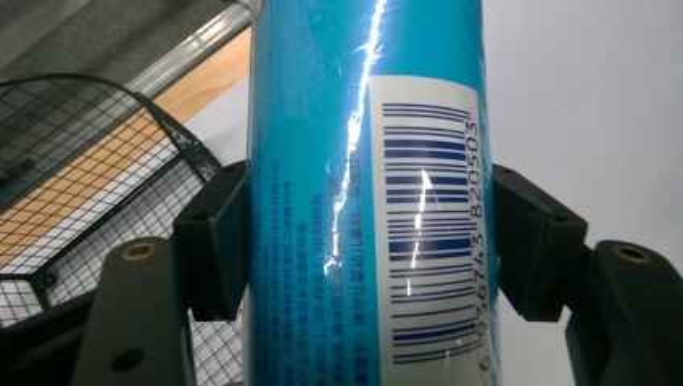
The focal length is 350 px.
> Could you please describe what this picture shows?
A black two-fingered gripper is holding a shiny, wrapped cylindrical item above a white surface, with a black mesh basket off to the left.
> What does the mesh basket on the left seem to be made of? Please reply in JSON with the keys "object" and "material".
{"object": "mesh basket", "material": "metal wire"}
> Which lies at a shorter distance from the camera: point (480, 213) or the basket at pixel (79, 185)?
point (480, 213)
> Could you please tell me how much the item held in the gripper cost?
I'm afraid the photo can't tell me what it cost.
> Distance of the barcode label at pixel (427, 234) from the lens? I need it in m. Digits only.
0.072
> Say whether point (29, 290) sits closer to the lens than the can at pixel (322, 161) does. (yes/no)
No.
